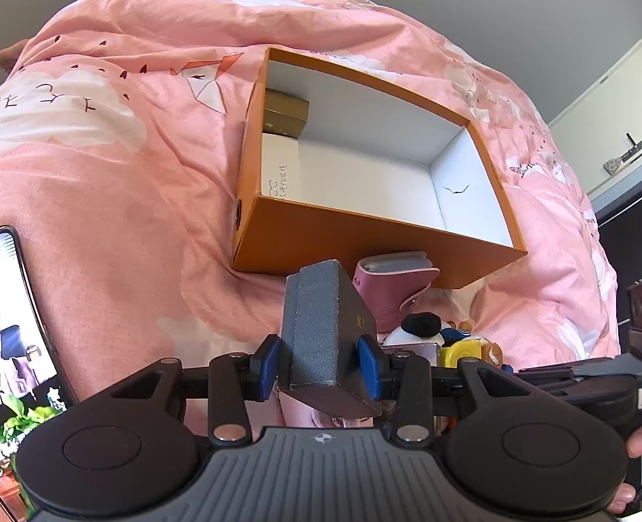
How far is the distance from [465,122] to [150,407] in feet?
1.538

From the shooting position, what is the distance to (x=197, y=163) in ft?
0.994

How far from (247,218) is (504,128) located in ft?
3.106

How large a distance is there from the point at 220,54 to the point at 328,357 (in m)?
0.433

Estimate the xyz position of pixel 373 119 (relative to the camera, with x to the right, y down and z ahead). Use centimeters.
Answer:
(7.0, -18.9, 38.3)

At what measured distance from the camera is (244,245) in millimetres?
240

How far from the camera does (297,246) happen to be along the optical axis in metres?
0.247

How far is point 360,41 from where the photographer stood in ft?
1.602

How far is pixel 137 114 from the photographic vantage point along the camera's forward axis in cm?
25.6

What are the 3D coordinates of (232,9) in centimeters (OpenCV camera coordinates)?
(-14.0, -40.2, 36.2)

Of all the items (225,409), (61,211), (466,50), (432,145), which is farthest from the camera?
(466,50)

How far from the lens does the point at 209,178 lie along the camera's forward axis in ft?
1.012

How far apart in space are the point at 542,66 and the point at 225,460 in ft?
8.780

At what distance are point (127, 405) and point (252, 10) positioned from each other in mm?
548

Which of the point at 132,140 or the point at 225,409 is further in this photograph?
the point at 132,140

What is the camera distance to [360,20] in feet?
1.527

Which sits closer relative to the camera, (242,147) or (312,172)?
(242,147)

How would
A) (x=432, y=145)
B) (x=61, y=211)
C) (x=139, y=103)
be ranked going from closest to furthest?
(x=61, y=211) < (x=139, y=103) < (x=432, y=145)

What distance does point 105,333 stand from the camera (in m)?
0.117

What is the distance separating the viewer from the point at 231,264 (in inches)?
10.85

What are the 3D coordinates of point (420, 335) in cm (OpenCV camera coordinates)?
(8.9, 6.6, 26.3)

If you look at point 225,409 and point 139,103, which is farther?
point 139,103

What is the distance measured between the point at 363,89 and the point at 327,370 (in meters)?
0.336
